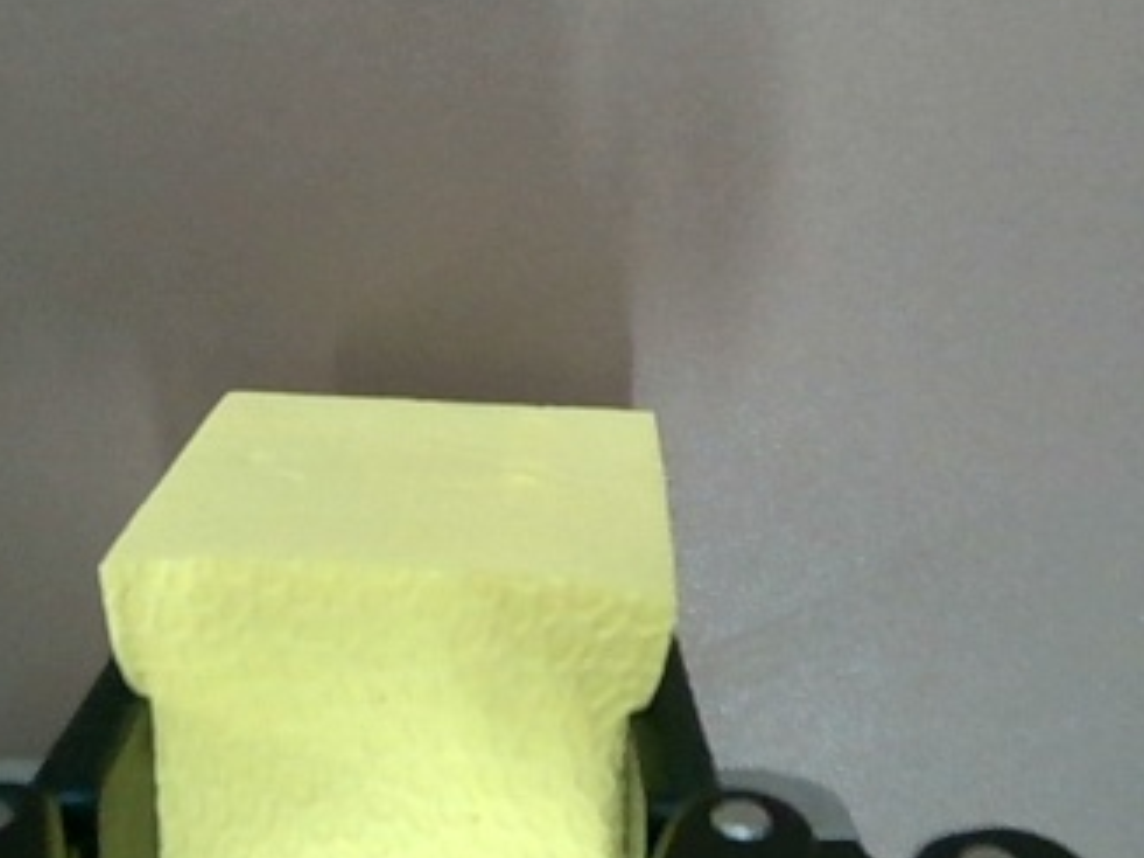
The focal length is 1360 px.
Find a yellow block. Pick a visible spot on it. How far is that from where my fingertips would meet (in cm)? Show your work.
Where the fingertips would meet: at (398, 752), depth ≈ 16.4 cm
Yellow block: at (390, 611), depth ≈ 13.3 cm
Forward = object depth − fingertip depth = 13.3 − 16.4 = -3.1 cm
Right of the fingertips ≈ 0.1 cm
Down from the fingertips ≈ -2.6 cm
Distance = √(forward² + right² + down²) = √((-3.1)² + 0.1² + (-2.6)²) = 4.0 cm
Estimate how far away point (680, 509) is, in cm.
20.6
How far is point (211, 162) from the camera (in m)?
0.20
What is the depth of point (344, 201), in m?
0.20
